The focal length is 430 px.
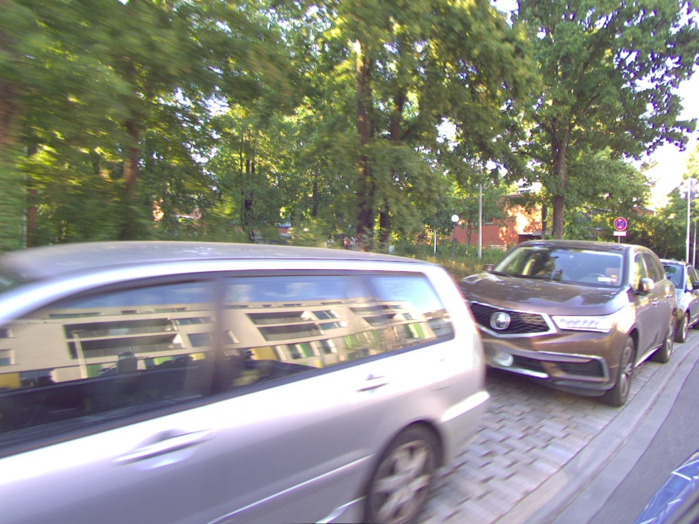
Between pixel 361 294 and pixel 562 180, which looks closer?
pixel 361 294

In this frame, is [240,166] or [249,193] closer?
[249,193]

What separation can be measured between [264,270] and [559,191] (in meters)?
14.0

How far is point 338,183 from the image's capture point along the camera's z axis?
1411 centimetres

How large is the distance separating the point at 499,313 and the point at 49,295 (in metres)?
4.09

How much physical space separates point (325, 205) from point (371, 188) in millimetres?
1084

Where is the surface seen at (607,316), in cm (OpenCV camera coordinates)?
(247, 51, 425)

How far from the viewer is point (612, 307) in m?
4.28

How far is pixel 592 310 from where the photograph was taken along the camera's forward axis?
4259mm

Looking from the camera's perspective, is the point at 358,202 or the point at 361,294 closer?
the point at 361,294

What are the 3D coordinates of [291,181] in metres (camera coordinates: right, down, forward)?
(-3.17, -4.19, 23.40)

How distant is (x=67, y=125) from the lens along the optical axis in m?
4.60

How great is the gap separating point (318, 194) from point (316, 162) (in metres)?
17.4

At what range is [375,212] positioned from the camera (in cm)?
978

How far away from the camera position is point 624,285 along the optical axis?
4794mm

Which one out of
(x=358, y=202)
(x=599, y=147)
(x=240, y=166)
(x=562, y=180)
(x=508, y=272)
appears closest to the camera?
(x=508, y=272)

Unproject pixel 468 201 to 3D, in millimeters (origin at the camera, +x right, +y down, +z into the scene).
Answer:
(11752, -5755, 43470)

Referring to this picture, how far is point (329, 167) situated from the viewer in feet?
31.2

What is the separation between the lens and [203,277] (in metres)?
1.67

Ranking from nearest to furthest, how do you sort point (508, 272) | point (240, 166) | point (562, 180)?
1. point (508, 272)
2. point (562, 180)
3. point (240, 166)

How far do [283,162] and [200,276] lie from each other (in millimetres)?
8005

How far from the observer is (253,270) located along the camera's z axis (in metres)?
1.80

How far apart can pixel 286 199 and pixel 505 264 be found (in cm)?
2139
